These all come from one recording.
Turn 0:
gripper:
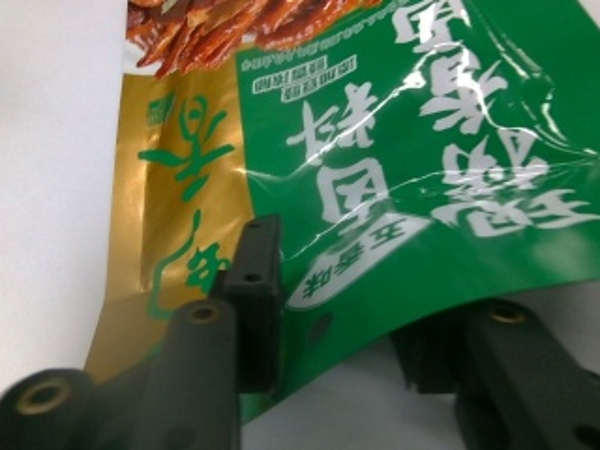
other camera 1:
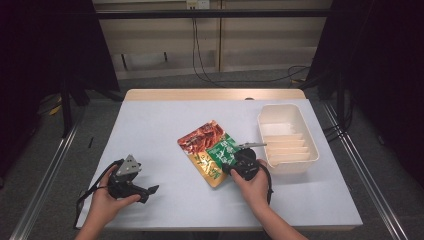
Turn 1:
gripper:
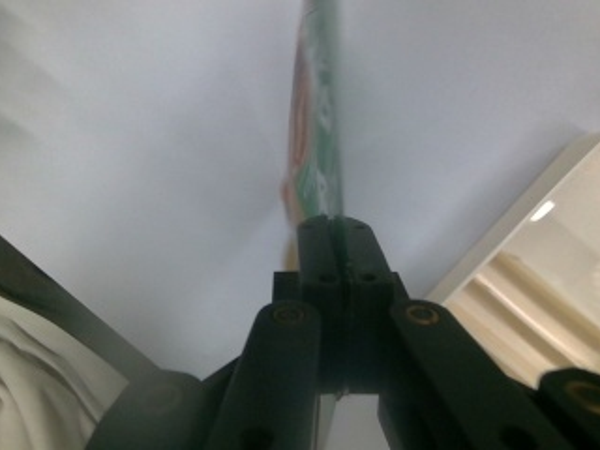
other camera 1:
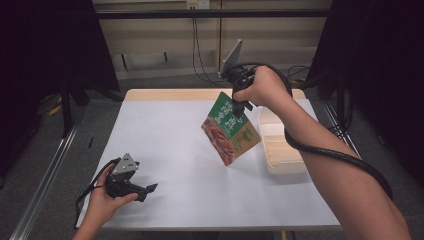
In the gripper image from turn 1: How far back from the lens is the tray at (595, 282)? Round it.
Approximately 30 cm
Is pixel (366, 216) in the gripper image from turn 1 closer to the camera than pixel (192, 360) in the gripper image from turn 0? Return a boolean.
False
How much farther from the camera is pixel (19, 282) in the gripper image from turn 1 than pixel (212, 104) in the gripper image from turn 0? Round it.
32 cm
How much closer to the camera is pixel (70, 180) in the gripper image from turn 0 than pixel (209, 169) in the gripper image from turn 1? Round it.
15 cm
